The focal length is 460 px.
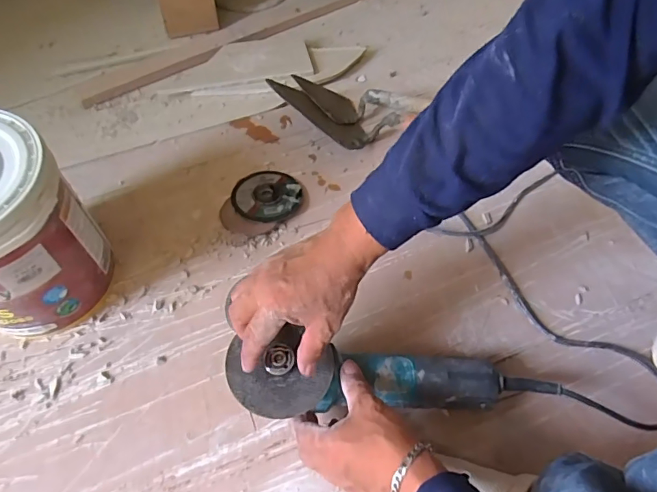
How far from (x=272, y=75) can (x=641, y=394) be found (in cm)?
69.8

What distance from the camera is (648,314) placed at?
60.2cm

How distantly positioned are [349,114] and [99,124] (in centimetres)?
41.2

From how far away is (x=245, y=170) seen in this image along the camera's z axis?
2.283 feet

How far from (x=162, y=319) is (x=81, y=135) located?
0.36 meters

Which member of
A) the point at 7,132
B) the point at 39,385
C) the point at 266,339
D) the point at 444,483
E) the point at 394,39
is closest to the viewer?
the point at 444,483

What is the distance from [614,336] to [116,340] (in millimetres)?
614

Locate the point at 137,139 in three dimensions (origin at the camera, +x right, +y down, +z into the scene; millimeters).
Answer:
(-308, -172, 737)

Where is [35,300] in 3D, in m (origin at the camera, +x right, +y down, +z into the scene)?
(-0.313, 0.059, 0.486)

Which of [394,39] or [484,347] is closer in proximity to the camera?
[484,347]

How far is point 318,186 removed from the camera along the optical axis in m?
0.69

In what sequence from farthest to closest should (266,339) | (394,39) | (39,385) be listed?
(394,39) > (39,385) > (266,339)

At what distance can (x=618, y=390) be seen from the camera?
0.54 meters

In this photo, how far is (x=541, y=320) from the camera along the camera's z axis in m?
0.59

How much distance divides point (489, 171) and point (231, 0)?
0.82 metres

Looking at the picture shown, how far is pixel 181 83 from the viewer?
79.3cm

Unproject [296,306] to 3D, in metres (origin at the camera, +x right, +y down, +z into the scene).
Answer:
(-0.028, 0.051, 0.388)

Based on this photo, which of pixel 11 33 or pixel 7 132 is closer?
pixel 7 132

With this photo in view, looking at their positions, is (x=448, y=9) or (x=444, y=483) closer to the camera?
(x=444, y=483)

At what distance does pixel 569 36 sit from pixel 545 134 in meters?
0.07

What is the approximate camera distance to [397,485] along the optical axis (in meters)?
0.36

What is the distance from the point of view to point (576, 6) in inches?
10.87

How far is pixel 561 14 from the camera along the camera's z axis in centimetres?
28.3
